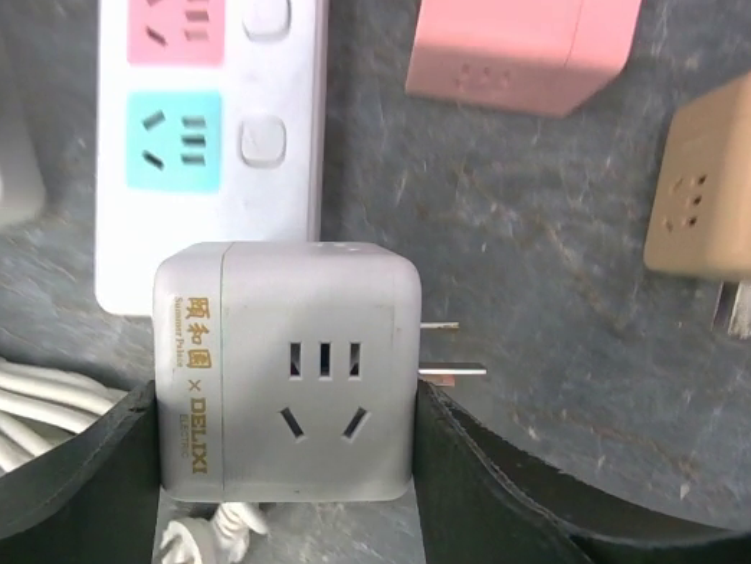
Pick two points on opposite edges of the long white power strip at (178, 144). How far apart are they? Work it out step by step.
Physical span ≈ 7.8 cm
Edge pixels: (98, 143), (321, 147)
Apparent span = √((321 - 98)² + (147 - 143)²) = 223 px
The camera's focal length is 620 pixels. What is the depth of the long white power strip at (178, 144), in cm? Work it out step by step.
Depth = focal length · physical span / apparent span = 620 · 7.8 / 223 = 21.7 cm
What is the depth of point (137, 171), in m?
0.215
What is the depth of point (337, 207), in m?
0.238
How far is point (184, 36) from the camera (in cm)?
20.9
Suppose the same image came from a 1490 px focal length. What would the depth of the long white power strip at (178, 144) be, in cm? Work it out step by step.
Depth = focal length · physical span / apparent span = 1490 · 7.8 / 223 = 52.1 cm
